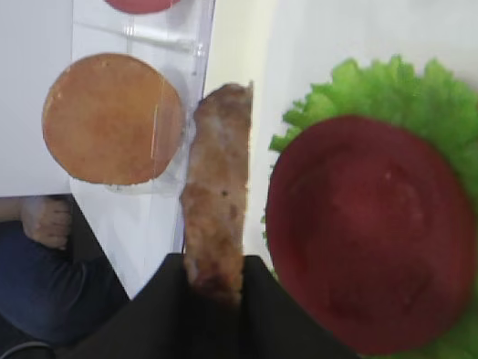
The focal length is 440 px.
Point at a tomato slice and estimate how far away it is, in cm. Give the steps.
Location: (373, 227)
Endpoints: (287, 146), (457, 317)
Size in pixels = √((457 − 287)² + (317 − 146)²) = 241 px
Real size ≈ 8.1 cm
Distance = focal length × real size ÷ size in pixels = 440 × 8.1 ÷ 241 = 14.8 cm
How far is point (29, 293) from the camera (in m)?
0.727
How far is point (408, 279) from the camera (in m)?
0.133
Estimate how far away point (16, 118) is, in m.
0.699
